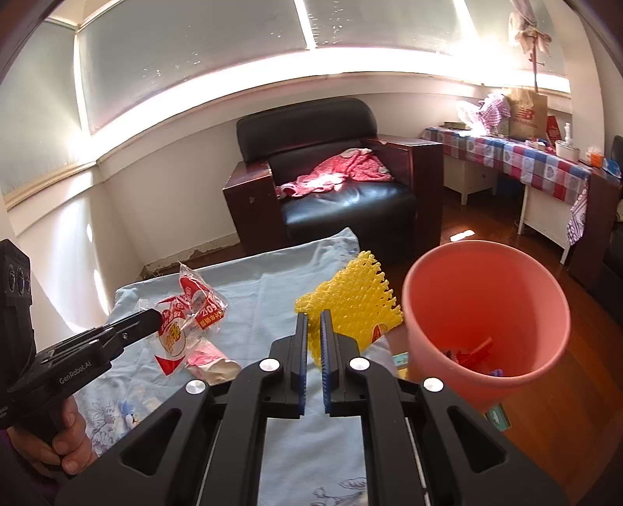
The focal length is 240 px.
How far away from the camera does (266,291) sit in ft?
1.196

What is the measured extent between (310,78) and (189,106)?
735 mm

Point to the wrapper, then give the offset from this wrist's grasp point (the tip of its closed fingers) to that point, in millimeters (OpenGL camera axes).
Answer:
[191, 315], offset (-91, -7, -27)

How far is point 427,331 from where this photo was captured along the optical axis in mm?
315

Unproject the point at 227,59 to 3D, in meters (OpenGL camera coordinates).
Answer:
(-0.507, 1.162, -0.988)

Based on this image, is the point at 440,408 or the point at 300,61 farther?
the point at 300,61

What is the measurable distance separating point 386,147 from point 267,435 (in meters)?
1.130

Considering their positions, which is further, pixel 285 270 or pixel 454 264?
pixel 285 270

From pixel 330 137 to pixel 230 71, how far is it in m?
0.747

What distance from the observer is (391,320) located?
0.489ft

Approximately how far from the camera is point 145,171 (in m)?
1.192

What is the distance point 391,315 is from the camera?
15.0 cm

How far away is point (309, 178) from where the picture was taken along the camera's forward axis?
1150 millimetres

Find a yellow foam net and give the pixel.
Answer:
[351, 300]

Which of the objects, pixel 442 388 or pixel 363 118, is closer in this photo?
pixel 442 388

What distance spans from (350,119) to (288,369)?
142.2 centimetres

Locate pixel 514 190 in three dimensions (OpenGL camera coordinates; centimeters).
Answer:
(162.1, 52.7, -136.4)

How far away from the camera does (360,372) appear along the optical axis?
0.241 feet

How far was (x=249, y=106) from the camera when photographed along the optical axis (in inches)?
45.62

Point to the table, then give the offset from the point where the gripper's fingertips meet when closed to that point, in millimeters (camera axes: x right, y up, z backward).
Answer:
(265, 296), offset (-73, -24, -226)

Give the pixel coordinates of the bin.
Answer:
(487, 311)
